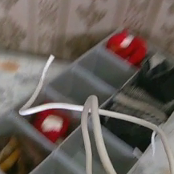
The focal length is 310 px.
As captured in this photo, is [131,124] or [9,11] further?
[9,11]

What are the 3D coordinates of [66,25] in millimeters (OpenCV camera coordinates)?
(-35, -105, 535)

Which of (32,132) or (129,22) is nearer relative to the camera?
(32,132)

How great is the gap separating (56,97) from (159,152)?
0.180m

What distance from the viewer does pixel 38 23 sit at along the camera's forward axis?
1.776ft

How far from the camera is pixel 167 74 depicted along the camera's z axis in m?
0.463

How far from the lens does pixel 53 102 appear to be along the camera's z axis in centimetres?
41.2

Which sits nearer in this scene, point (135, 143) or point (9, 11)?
point (135, 143)

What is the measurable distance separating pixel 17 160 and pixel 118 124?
131mm

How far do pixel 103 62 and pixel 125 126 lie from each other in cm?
13.3

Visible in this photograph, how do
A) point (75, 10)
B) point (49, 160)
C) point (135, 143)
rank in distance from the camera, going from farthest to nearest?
point (75, 10), point (135, 143), point (49, 160)

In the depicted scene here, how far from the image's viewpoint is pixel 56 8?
0.514 meters

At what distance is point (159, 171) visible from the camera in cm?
44.8

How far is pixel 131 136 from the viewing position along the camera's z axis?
0.384 metres

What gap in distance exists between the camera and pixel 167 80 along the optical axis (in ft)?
1.498

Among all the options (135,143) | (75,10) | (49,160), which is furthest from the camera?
(75,10)

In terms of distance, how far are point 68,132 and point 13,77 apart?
18.3 cm

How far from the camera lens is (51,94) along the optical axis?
41.3cm

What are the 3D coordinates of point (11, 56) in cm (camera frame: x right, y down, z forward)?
(-13.4, -5.4, 55.9)

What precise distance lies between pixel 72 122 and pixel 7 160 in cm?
9.2

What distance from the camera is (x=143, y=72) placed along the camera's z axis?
0.455m

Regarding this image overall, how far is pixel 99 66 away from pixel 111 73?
0.074 feet

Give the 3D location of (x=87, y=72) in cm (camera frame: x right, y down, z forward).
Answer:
(0.0, -2.0, 44.7)
